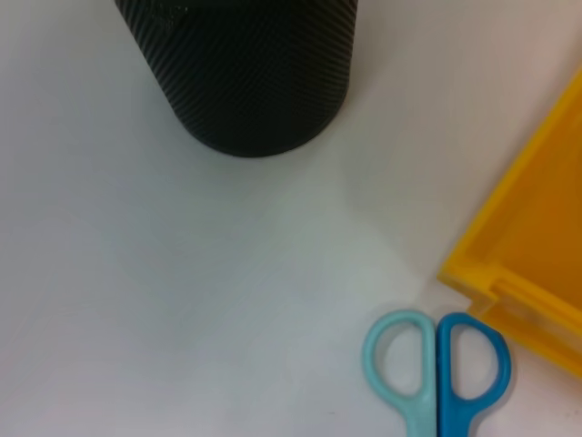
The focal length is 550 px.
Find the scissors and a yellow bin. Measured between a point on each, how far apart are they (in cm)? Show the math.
Scissors: at (427, 421), depth: about 19.0 cm
Yellow bin: at (516, 263), depth: about 20.6 cm
Offset in the image plane: about 6.4 cm
Depth offset = 20.6 - 19.0 = 1.6 cm
Distance = sqrt(offset in the image plane^2 + depth offset^2) = sqrt(6.4^2 + 1.6^2) = 6.6 cm
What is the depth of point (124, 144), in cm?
23.3
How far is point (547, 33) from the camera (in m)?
0.238
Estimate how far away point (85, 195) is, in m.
0.227
